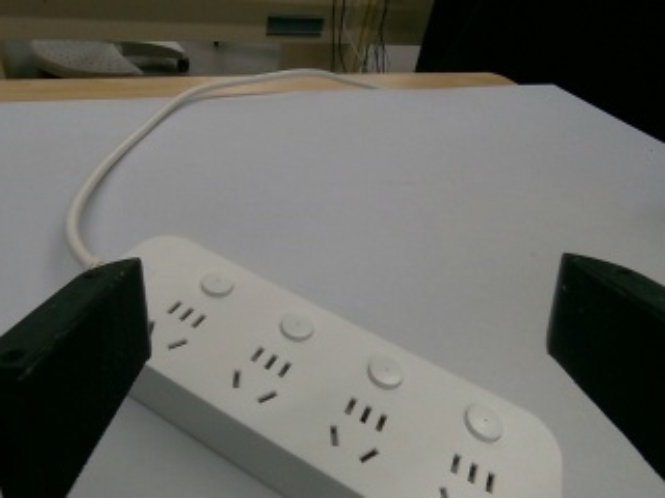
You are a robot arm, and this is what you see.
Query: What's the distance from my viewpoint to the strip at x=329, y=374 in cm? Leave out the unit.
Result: 18.0
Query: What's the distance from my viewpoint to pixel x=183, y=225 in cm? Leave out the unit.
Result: 27.6
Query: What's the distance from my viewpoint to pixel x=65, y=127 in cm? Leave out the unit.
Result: 33.3
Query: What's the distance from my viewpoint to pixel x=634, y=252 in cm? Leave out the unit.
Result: 36.5
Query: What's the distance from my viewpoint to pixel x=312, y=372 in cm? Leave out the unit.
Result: 18.0
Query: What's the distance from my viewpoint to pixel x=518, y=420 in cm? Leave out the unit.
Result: 18.4
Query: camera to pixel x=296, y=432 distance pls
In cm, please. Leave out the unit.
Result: 15.9
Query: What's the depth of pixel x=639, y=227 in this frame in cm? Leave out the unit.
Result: 39.8
